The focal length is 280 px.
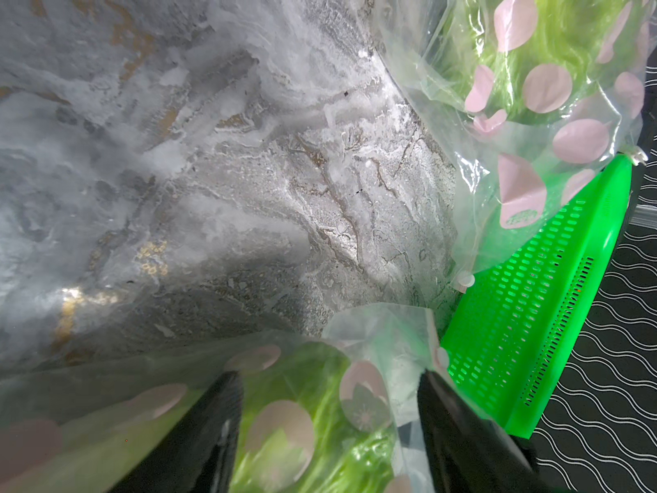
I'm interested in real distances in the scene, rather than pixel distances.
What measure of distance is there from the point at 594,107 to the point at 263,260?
0.696ft

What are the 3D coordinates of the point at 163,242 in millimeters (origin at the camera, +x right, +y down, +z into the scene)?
(-78, -2, 131)

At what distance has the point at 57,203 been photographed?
0.345 ft

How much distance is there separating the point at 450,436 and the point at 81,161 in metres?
0.151

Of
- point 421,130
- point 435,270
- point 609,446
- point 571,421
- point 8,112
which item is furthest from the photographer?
point 571,421

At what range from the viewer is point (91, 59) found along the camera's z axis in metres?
0.098

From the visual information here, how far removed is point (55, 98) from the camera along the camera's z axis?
3.77 inches

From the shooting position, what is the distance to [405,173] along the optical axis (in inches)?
8.66

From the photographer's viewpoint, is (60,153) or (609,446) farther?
(609,446)

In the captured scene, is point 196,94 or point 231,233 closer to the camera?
point 196,94

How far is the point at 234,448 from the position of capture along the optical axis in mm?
94

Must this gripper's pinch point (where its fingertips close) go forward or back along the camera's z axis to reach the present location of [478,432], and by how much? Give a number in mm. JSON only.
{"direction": "back", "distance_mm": 30}

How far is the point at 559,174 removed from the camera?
0.563 ft

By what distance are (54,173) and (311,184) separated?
0.372ft

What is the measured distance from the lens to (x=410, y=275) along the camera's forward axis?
0.271 m

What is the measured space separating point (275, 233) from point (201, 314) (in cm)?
5.8

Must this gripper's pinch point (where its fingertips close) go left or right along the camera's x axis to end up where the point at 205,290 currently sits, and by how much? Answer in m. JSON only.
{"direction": "left", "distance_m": 0.067}

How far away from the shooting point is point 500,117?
17.2 cm

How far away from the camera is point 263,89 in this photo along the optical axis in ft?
0.445

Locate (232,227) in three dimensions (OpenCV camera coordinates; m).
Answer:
(-0.052, -0.010, 0.148)

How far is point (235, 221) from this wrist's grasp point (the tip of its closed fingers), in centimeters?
9.3

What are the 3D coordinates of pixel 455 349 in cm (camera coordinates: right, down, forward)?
(14.8, 11.1, 32.4)

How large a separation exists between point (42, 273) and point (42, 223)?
0.75 inches

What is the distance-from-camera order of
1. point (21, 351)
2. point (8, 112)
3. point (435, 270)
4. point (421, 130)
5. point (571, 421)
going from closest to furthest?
point (8, 112), point (21, 351), point (421, 130), point (435, 270), point (571, 421)

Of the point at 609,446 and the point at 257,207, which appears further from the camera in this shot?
the point at 609,446

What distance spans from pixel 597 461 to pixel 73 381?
90.9 centimetres

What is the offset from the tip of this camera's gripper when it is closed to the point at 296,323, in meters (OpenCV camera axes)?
(-0.024, 0.004, 0.100)
